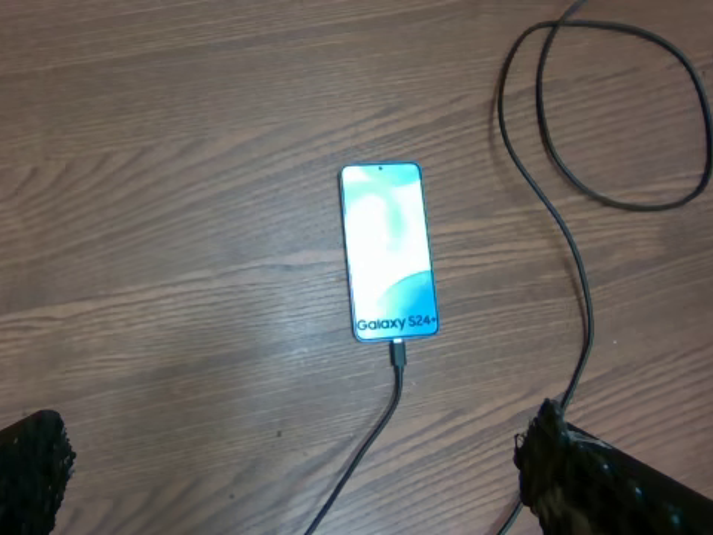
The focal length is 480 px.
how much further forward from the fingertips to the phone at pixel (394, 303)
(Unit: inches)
Around 11.5 in to go.
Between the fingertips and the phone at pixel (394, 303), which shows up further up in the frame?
The phone at pixel (394, 303) is further up in the frame.
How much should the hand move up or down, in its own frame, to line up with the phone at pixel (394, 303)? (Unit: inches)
Move the gripper 5.5 in down.
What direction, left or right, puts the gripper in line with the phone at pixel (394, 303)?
Going by the photo, right.
